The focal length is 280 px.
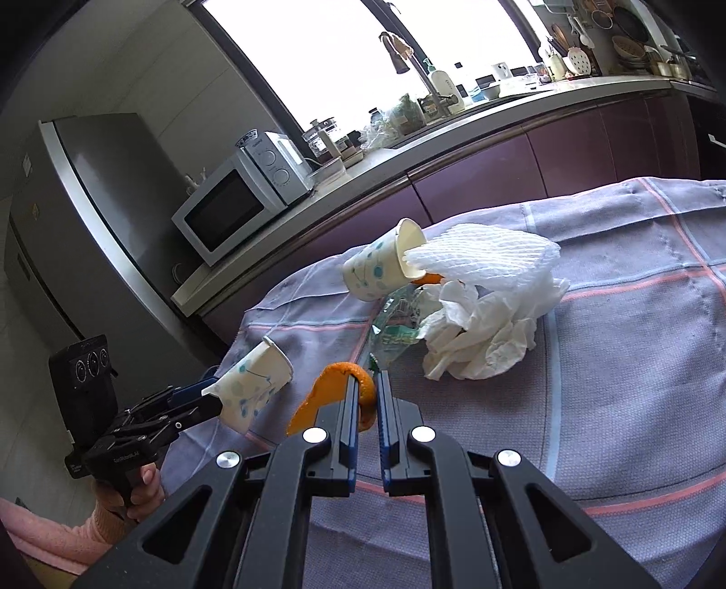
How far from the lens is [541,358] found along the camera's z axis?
0.496ft

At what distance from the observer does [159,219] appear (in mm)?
774

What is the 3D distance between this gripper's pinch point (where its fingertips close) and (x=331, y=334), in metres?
0.180

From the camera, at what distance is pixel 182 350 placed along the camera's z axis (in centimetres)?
70.7

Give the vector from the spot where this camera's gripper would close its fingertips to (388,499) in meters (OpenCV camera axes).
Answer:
(0.013, 0.074, 0.010)

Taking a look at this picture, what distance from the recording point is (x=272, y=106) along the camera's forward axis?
36.82 inches

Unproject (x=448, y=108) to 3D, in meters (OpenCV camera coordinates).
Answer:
(0.325, -0.799, 0.834)

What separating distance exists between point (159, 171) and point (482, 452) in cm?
136.4

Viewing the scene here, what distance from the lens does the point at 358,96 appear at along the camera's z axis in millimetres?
961

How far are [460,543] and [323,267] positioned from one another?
405mm

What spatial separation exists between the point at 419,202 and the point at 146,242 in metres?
0.851

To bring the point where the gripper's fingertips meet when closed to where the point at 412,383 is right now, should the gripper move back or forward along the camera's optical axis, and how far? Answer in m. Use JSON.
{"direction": "forward", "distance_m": 0.068}

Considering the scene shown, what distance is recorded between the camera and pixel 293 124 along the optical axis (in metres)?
0.995

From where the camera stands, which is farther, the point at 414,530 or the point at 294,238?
the point at 294,238

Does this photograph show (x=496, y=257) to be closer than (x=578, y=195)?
Yes

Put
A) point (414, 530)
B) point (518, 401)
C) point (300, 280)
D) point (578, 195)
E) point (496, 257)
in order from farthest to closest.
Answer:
point (300, 280) > point (578, 195) > point (496, 257) > point (518, 401) > point (414, 530)

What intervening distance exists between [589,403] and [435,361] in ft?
0.342

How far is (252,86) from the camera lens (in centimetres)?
83.7

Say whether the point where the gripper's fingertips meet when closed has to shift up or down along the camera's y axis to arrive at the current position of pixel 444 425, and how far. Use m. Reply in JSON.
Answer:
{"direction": "down", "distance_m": 0.033}

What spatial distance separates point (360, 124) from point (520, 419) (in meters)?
1.244

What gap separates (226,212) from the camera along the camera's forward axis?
2.535 ft

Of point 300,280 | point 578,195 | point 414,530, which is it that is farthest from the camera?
point 300,280

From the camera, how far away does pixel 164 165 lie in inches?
34.11

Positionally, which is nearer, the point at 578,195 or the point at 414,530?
the point at 414,530

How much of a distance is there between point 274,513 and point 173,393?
9.45 inches

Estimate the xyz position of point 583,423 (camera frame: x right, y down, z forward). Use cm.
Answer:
(11.6, 5.9, 10.6)

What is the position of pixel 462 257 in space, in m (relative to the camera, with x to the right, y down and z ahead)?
(0.069, -0.041, 0.190)
